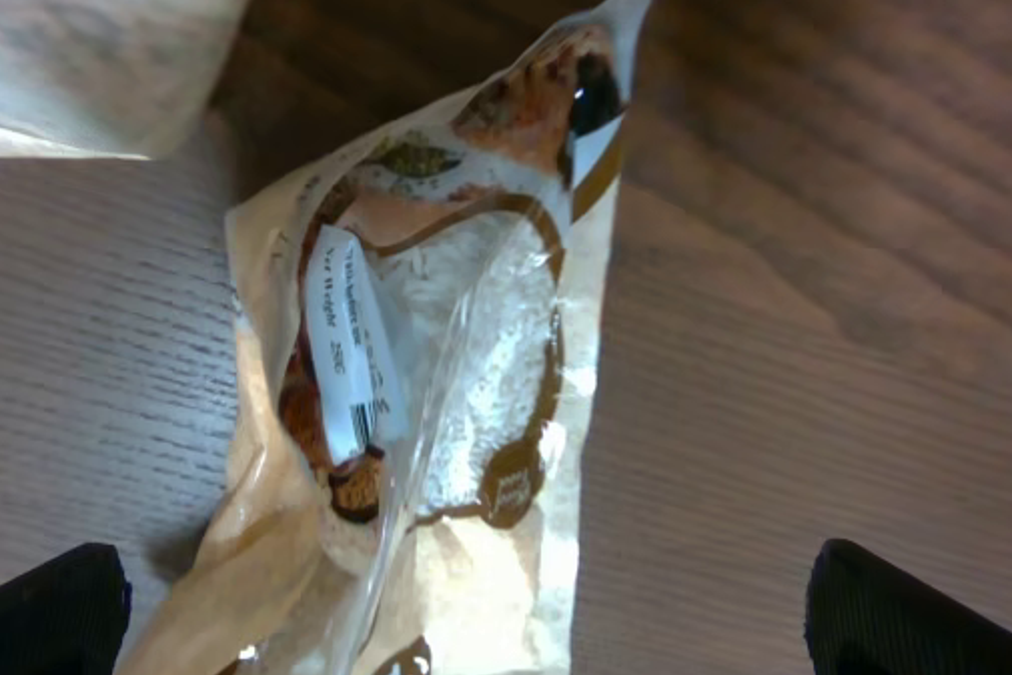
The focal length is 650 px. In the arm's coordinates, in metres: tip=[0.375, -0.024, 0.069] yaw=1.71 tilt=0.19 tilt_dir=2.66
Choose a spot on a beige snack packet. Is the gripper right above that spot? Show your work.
Beige snack packet: at (373, 595)
Going straight down, the gripper lands at: (414, 503)
Error right in the picture ≈ -0.008 m
Error up in the picture ≈ -0.021 m
Picture right, in the arm's axes = (cos(yaw), sin(yaw)) = (cos(1.71), sin(1.71)) = (-0.139, 0.990)
Picture up, in the arm's axes = (-sin(yaw), cos(yaw)) = (-0.990, -0.139)
Move = error right · picture right + error up · picture up = -0.008 · (-0.139, 0.990) + (-0.021) · (-0.990, -0.139) = (0.022, -0.005) m
Goal = tip + move = (0.375, -0.024) + (0.022, -0.005) = (0.397, -0.029) m
Length of the move = √(0.022² + (-0.005)²) = 0.023 m
Lined up (within 0.02 m)? 0.023 ≥ 0.02, so no
